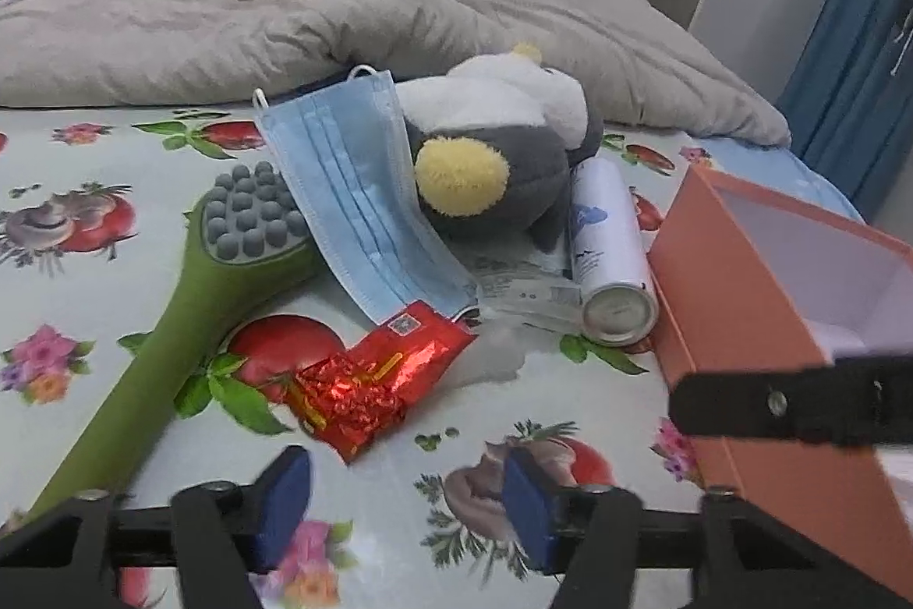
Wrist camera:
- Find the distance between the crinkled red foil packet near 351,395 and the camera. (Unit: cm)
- ~30 cm
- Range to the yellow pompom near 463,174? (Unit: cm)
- ~34 cm
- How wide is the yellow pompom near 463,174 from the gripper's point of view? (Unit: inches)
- ~2 in
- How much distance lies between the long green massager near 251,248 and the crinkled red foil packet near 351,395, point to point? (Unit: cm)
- ~11 cm
